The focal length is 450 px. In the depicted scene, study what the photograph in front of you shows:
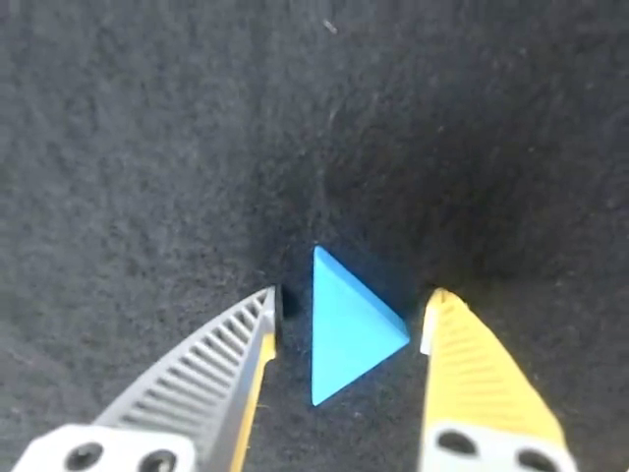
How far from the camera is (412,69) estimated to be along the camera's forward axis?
8.4 cm

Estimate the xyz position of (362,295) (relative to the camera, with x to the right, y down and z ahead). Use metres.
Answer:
(0.014, 0.015, 0.105)

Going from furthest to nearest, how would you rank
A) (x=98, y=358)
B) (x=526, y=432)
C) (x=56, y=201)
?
(x=98, y=358) > (x=56, y=201) > (x=526, y=432)

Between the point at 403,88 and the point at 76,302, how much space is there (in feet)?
0.294

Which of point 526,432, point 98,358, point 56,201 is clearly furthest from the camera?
point 98,358

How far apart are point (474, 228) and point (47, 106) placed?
0.301ft

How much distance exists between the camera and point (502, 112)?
0.088 metres

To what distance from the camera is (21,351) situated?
117 mm

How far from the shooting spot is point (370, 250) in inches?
4.04

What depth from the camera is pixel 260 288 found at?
107 millimetres

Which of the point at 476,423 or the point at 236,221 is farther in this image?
the point at 236,221

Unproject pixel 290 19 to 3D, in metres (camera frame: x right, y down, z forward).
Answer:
(-0.002, -0.038, 0.080)

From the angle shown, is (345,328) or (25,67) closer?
(25,67)

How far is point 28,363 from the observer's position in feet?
0.389

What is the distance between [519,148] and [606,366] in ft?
0.226

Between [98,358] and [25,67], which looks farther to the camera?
[98,358]

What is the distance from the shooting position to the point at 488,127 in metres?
0.090

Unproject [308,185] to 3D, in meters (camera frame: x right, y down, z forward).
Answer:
(0.001, -0.010, 0.095)

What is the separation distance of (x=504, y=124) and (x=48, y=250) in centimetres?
10.2

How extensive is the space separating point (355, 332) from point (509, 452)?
4.5 centimetres

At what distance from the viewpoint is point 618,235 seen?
3.95 inches

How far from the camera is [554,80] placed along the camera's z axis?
8.6cm

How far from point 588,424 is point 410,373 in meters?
0.058
